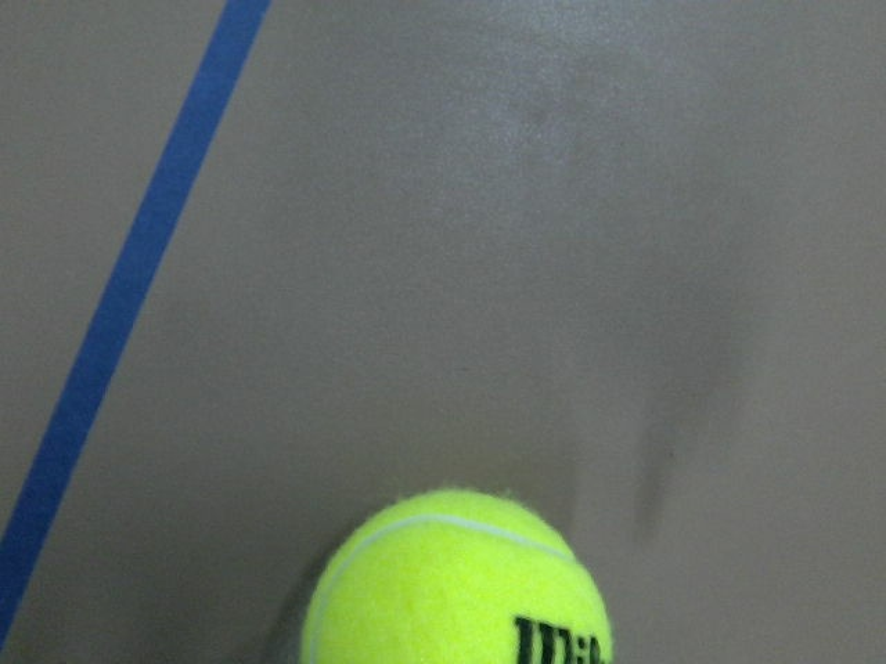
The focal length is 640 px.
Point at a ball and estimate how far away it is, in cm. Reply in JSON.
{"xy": [457, 574], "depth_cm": 12.7}
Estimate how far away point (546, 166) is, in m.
0.18
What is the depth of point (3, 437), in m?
0.16
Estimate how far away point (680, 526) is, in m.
0.18
